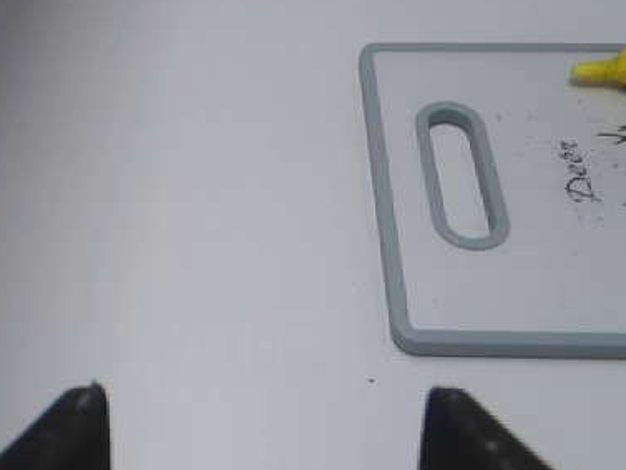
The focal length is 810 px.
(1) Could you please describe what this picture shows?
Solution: A white board with a grey border, an oval handle hole and some dark script lettering lies on a pale surface, with part of a yellow object at the right edge and two dark, blurry gripper tips at the bottom.
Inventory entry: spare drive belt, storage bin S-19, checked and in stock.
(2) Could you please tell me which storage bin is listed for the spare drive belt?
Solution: S-19
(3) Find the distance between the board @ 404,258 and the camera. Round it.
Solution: 42cm
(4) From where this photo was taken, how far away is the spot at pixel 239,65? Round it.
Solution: 52cm
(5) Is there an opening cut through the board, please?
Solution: Yes, there is.
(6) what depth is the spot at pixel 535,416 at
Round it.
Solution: 38cm
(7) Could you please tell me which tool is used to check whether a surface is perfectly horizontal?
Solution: A spirit level
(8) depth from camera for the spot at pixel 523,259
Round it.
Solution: 43cm
